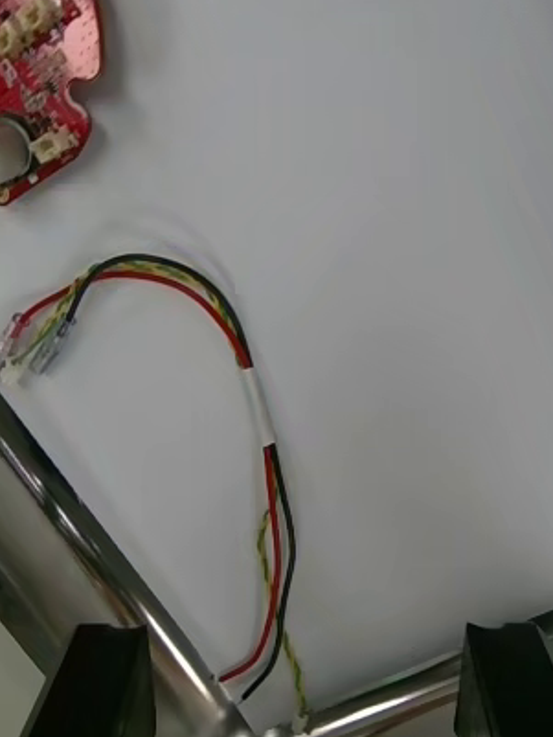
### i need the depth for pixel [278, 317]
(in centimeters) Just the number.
20.5

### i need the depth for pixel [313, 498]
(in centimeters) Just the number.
22.7

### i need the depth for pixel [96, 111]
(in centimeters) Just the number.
19.0

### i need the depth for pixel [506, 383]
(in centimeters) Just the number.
20.4

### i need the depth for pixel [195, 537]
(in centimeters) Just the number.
23.9

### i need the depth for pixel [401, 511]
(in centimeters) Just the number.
22.5

